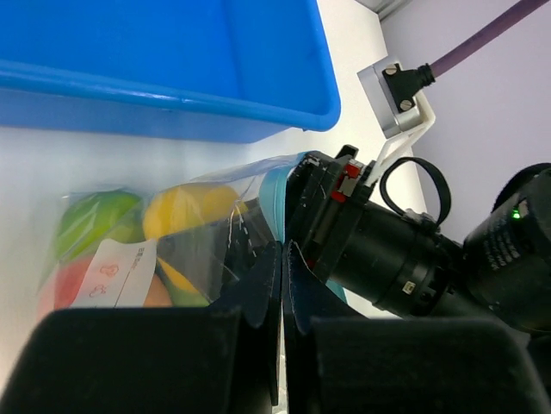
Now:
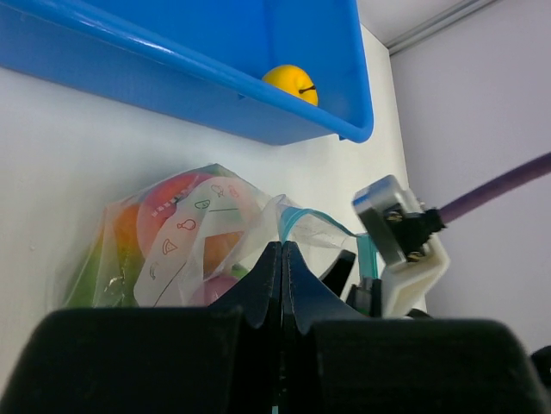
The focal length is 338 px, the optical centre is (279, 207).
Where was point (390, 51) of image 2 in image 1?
[380, 15]
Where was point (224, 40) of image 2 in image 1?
[177, 45]
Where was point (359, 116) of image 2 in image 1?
[323, 103]
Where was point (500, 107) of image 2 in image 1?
[505, 57]
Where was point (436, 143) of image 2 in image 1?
[440, 108]
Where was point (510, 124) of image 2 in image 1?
[518, 75]
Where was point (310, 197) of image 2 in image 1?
hidden
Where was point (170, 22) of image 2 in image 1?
[113, 39]
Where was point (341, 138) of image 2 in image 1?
[304, 130]
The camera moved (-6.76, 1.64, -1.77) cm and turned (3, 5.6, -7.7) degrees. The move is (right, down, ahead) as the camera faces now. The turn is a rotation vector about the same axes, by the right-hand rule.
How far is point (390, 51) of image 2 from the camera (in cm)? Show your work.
In image 1: (380, 15)
Lens distortion: small
Without the rotation = (380, 15) rotated by (-3, -5.6, 7.7) degrees = (365, 55)
Parallax in x = 365 − 390 = -25 px
Pixels from centre = 365 − 279 = 86 px
Depth = (focal length × move right − pixels from centre × move ahead) / parallax = (338 × (-6.76) − 86 × (-1.77)) / (-25) = (-2284.88 − (-152.22)) / (-25) = -2132.66 / (-25) = 85.3 cm
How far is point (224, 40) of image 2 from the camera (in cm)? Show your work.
In image 1: (177, 45)
Lens distortion: small
Without the rotation = (177, 45) rotated by (-3, -5.6, 7.7) degrees = (165, 47)
Parallax in x = 165 − 224 = -59 px
Pixels from centre = 165 − 279 = -114 px
Depth = (focal length × move right − pixels from centre × move ahead) / parallax = (338 × (-6.76) − (-114) × (-1.77)) / (-59) = (-2284.88 − 201.78) / (-59) = -2486.66 / (-59) = 42.1 cm
